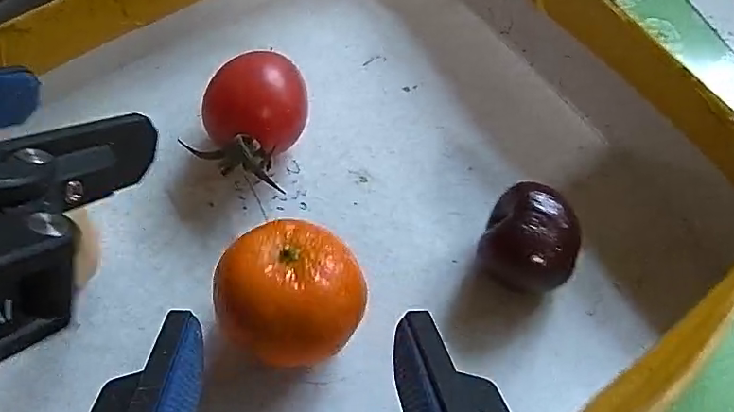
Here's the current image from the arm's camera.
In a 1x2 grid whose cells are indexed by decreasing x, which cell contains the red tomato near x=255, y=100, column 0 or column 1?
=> column 1
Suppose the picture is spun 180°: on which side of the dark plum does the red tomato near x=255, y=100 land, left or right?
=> right
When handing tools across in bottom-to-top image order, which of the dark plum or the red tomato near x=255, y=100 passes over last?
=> the red tomato
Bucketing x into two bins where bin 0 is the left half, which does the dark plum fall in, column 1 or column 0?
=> column 1
